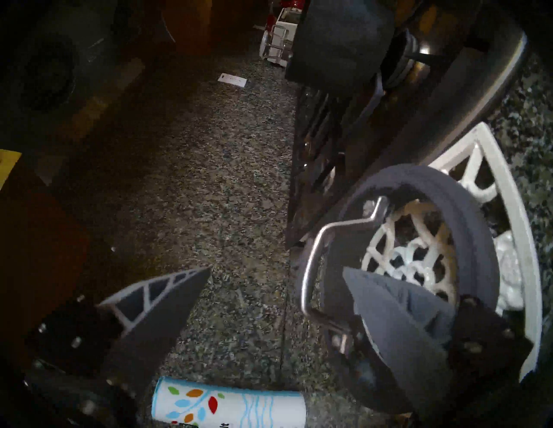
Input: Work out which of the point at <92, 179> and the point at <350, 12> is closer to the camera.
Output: It's the point at <350, 12>.
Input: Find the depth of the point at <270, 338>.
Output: It's roughly 42.2 centimetres from the lens.
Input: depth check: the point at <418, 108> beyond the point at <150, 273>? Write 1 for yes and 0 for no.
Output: 0
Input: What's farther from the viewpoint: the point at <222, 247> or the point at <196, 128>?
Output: The point at <196, 128> is farther.
